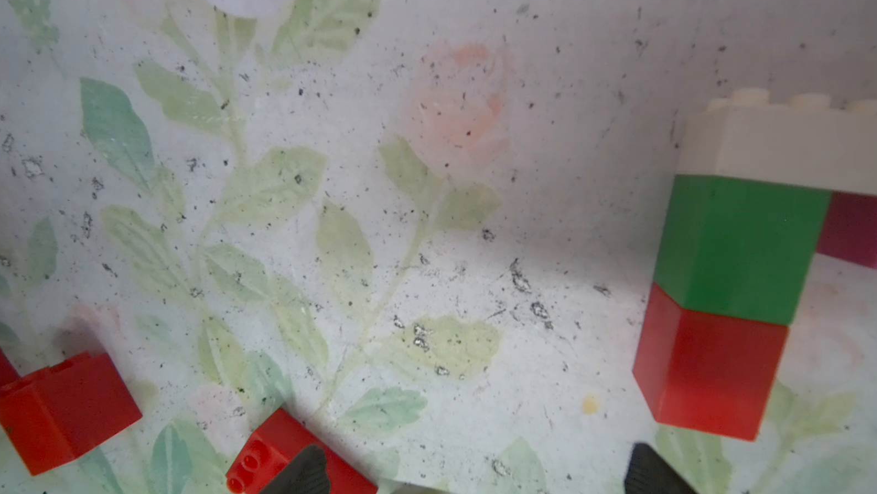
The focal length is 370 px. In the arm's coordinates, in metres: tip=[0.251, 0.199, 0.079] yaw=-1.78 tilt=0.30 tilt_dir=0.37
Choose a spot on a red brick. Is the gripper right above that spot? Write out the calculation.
Red brick: pixel (713, 362)
Spot straight below the gripper: (505, 339)
Offset right in the picture ≈ 0.070 m
Offset up in the picture ≈ 0.012 m, ignoring height (the point only appears below the landing spot because of the viewpoint)
Picture right, in the arm's axes = (cos(yaw), sin(yaw)) = (cos(-1.78), sin(-1.78)) = (-0.208, -0.978)
Picture up, in the arm's axes = (-sin(yaw), cos(yaw)) = (0.978, -0.208)
Move = offset right * picture right + offset up * picture up = 0.070 * (-0.208, -0.978) + 0.012 * (0.978, -0.208) = (-0.003, -0.071) m
New position = tip + move = (0.251, 0.199) + (-0.003, -0.071) = (0.248, 0.128) m
Distance to move = sqrt((-0.003)^2 + (-0.071)^2) = 0.071 m
Lined up (within 0.02 m)? 0.071 >= 0.02, so no
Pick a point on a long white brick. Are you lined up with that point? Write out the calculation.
Long white brick: pixel (833, 151)
Spot straight below the gripper: (505, 339)
Offset right in the picture ≈ 0.092 m
Offset up in the picture ≈ 0.073 m
Picture right, in the arm's axes = (cos(yaw), sin(yaw)) = (cos(-1.78), sin(-1.78)) = (-0.208, -0.978)
Picture up, in the arm's axes = (-sin(yaw), cos(yaw)) = (0.978, -0.208)
Move = offset right * picture right + offset up * picture up = 0.092 * (-0.208, -0.978) + 0.073 * (0.978, -0.208) = (0.052, -0.105) m
New position = tip + move = (0.251, 0.199) + (0.052, -0.105) = (0.303, 0.094) m
Distance to move = sqrt(0.052^2 + (-0.105)^2) = 0.117 m
Lined up (within 0.02 m)? 0.117 >= 0.02, so no
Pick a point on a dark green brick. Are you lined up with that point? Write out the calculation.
Dark green brick: pixel (741, 248)
Spot straight below the gripper: (505, 339)
Offset right in the picture ≈ 0.073 m
Offset up in the picture ≈ 0.046 m
Picture right, in the arm's axes = (cos(yaw), sin(yaw)) = (cos(-1.78), sin(-1.78)) = (-0.208, -0.978)
Picture up, in the arm's axes = (-sin(yaw), cos(yaw)) = (0.978, -0.208)
Move = offset right * picture right + offset up * picture up = 0.073 * (-0.208, -0.978) + 0.046 * (0.978, -0.208) = (0.030, -0.081) m
New position = tip + move = (0.251, 0.199) + (0.030, -0.081) = (0.281, 0.118) m
Distance to move = sqrt(0.030^2 + (-0.081)^2) = 0.086 m
Lined up (within 0.02 m)? 0.086 >= 0.02, so no
